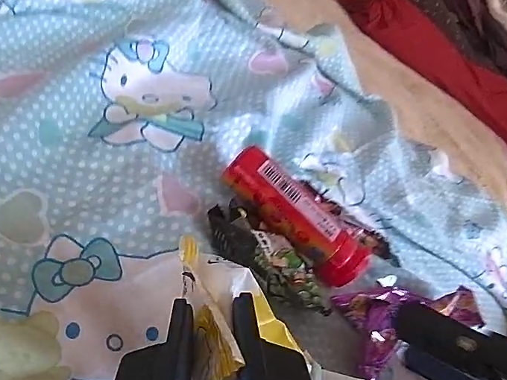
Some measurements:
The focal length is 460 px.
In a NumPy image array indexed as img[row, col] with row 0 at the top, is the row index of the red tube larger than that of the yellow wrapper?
no
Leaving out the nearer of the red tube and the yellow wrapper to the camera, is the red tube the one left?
yes
